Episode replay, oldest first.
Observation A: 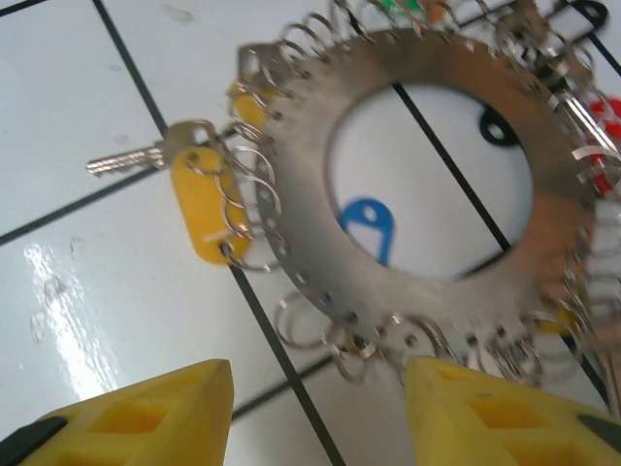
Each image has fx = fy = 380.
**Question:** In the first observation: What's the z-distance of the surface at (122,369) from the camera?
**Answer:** 13.7 centimetres

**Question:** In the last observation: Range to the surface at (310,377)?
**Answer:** 14.0 centimetres

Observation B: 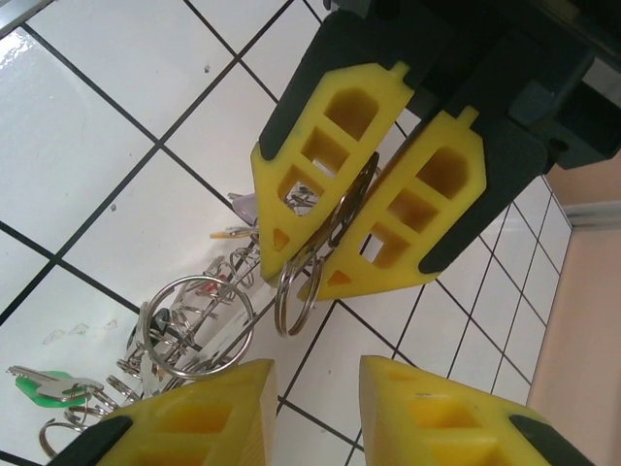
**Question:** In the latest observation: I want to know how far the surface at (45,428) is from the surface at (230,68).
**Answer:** 27.4 centimetres

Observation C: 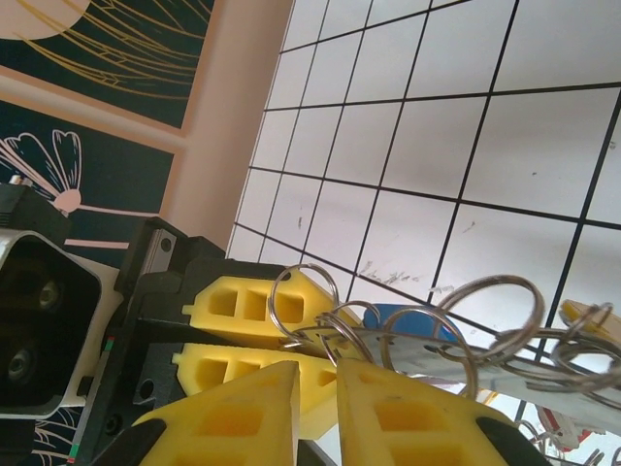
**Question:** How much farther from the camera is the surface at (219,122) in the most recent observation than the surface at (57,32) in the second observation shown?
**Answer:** 44.0 centimetres

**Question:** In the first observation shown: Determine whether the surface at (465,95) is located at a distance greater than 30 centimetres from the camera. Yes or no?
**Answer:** no

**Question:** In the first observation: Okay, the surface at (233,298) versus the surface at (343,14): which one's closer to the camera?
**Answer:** the surface at (233,298)

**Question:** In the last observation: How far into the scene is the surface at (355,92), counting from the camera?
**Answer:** 48.7 centimetres

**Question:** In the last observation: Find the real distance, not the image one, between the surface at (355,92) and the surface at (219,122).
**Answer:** 28.7 centimetres

